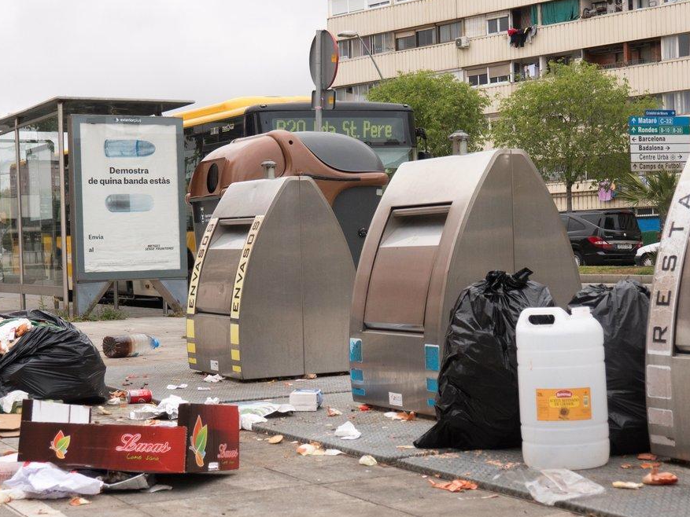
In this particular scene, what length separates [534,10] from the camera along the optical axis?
1976 inches

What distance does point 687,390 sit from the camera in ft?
15.0

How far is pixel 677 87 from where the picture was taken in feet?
149

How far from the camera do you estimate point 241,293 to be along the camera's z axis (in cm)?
816

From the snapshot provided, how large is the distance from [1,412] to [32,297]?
14.1m

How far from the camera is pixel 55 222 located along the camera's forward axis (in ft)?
52.9

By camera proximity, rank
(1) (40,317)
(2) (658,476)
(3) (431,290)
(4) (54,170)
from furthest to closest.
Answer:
(4) (54,170) > (1) (40,317) > (3) (431,290) > (2) (658,476)

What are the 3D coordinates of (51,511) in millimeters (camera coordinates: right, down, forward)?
(-1213, 1046, 4478)

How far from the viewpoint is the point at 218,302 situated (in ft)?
28.3

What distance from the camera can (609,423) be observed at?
5078 mm

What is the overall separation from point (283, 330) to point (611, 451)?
12.1 feet

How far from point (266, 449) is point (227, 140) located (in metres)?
11.6

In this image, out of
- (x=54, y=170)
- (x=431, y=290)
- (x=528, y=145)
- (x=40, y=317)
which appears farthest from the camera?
(x=528, y=145)

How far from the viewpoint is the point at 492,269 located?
6.26 metres

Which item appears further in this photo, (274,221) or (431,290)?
(274,221)

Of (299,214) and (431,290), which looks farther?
(299,214)

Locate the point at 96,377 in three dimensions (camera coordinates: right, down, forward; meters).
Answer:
(-1.74, 0.84, 7.58)

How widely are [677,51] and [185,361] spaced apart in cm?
3998

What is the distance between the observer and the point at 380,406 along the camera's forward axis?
6.69 metres

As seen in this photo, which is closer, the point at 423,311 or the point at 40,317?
the point at 423,311

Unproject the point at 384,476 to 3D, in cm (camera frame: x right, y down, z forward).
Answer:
(18, 101, 498)

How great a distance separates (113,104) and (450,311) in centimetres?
1091

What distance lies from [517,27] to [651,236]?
963 inches
